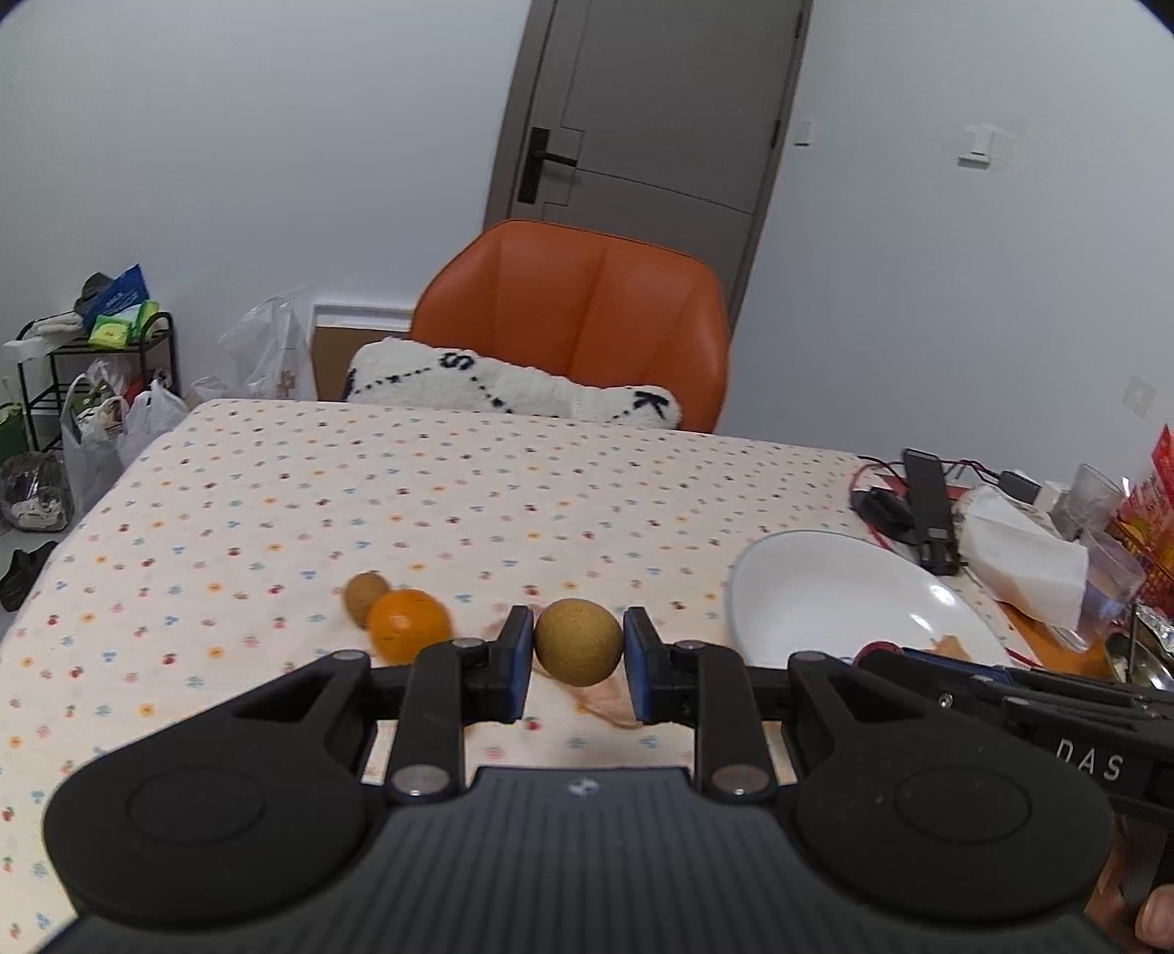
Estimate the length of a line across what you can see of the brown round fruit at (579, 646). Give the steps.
Actual size ≈ 2.5 cm
Edges: (579, 599), (579, 687)
Size in pixels = 687 − 599 = 88 px
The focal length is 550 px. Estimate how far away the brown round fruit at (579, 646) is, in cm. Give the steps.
Depth = focal length × actual size ÷ size in pixels = 550 × 2.5 ÷ 88 = 15.6 cm
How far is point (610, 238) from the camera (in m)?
0.817
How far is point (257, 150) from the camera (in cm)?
116.8
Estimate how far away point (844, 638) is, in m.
0.306
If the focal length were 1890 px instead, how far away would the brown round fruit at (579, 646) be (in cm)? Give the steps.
Depth = focal length × actual size ÷ size in pixels = 1890 × 2.5 ÷ 88 = 53.7 cm
